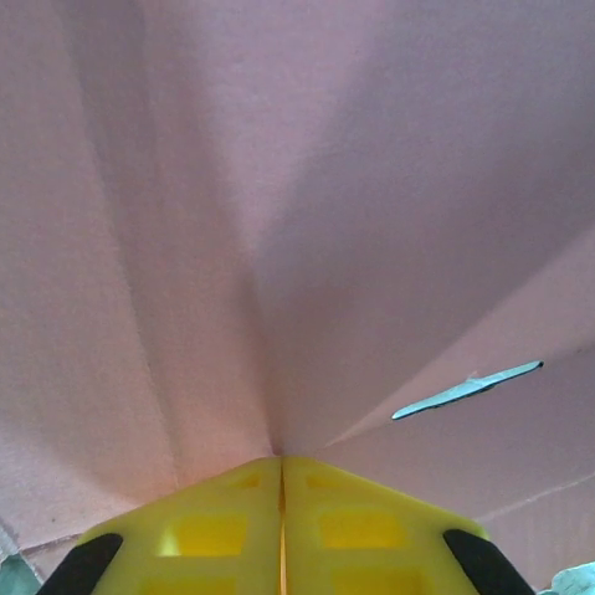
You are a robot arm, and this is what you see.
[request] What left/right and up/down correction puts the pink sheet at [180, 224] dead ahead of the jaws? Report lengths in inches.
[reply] Left 0.5 inches, up 2.2 inches.
